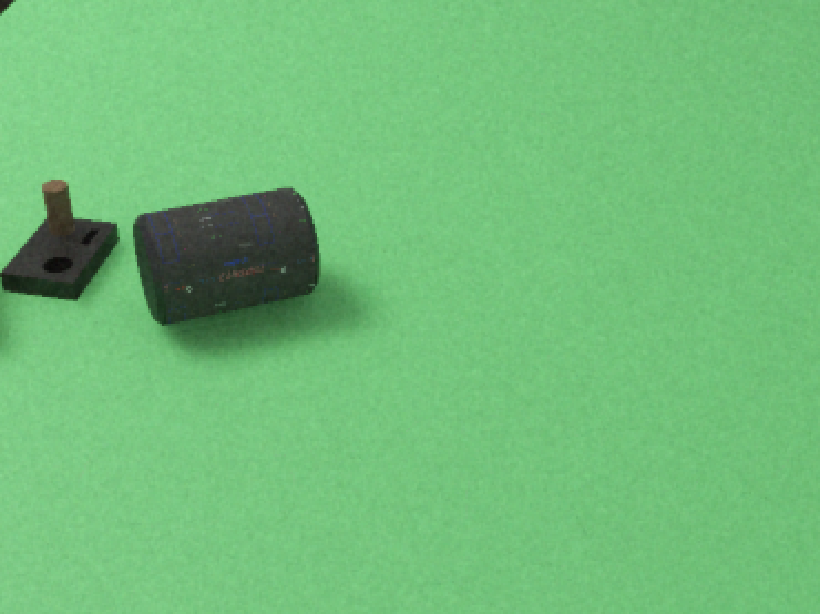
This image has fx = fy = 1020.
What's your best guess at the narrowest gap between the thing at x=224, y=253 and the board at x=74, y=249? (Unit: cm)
approx. 4.1 cm
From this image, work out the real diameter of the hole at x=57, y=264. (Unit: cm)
approx. 2.1 cm
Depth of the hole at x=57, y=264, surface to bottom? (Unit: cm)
approx. 1.1 cm
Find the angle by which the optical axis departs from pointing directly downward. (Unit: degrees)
approx. 54 deg
